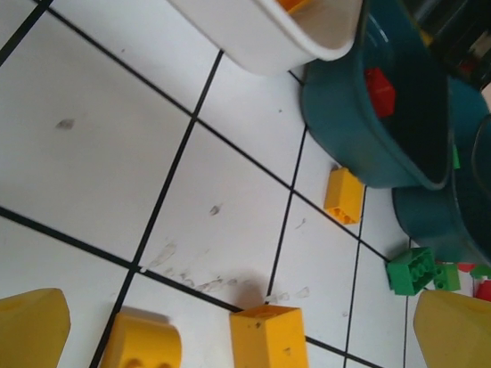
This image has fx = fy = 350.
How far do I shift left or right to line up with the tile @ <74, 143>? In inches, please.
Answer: left: 3.2 in
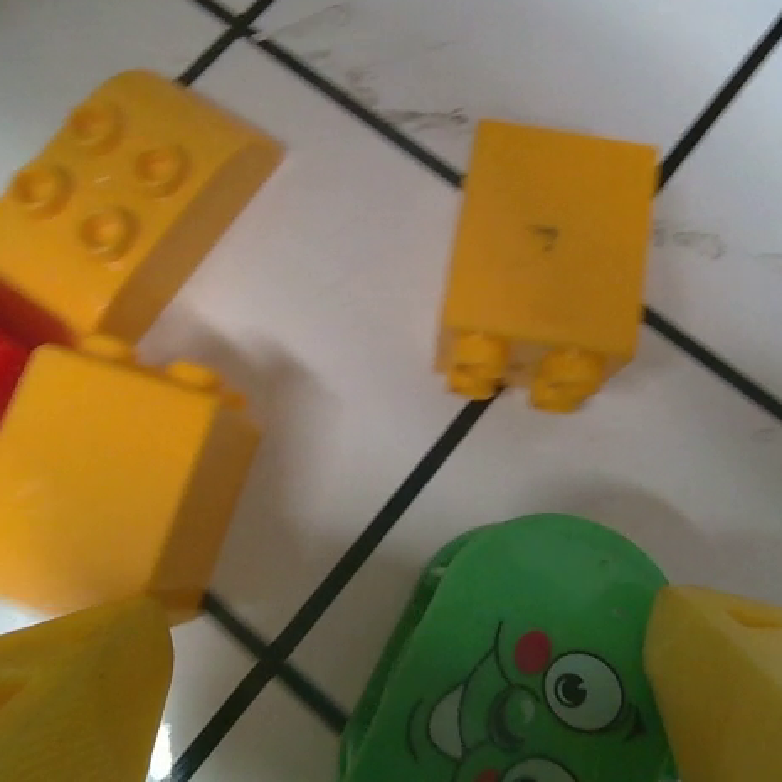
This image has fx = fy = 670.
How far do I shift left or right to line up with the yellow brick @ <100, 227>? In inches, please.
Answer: left: 2.3 in
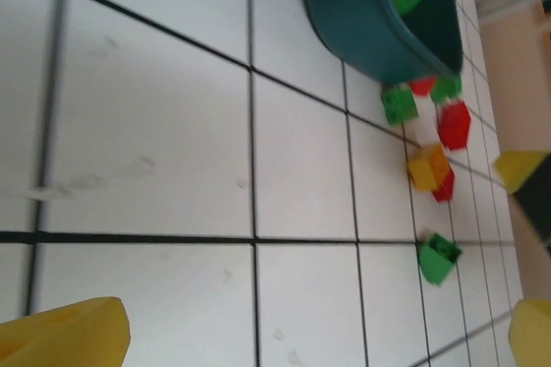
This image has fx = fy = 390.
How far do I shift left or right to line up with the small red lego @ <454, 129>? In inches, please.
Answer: right: 6.4 in
